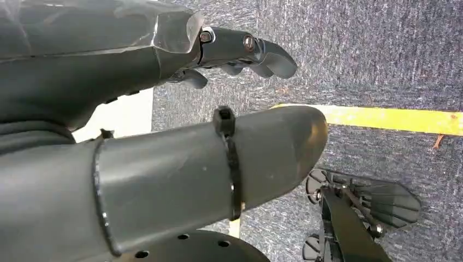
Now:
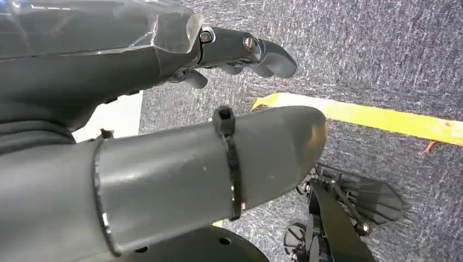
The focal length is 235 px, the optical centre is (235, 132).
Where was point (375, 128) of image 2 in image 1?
[380, 128]
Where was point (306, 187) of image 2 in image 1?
[317, 195]
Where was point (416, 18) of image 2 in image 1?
[404, 18]
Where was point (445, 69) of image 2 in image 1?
[442, 62]
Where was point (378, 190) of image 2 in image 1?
[392, 192]
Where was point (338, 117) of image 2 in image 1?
[342, 121]
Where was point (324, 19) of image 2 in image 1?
[315, 29]
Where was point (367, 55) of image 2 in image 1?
[362, 58]
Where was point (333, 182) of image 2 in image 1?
[344, 187]
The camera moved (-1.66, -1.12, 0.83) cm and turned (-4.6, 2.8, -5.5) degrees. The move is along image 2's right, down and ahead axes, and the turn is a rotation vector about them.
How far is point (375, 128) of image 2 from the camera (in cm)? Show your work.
Match in image 1: (380, 128)
Lens distortion: small
With the camera's turn undone = (380, 128) rotated by (4.6, -2.8, 5.5) degrees = (366, 123)
Shift in x = 366 − 375 = -9 px, too small to triangulate
Depth ≈ 50.8 cm
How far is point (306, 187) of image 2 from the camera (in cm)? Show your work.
Match in image 1: (317, 195)
Lens distortion: small
With the camera's turn undone = (317, 195) rotated by (4.6, -2.8, 5.5) degrees = (298, 181)
Shift in x = 298 − 306 = -8 px, too small to triangulate
Depth ≈ 54.2 cm
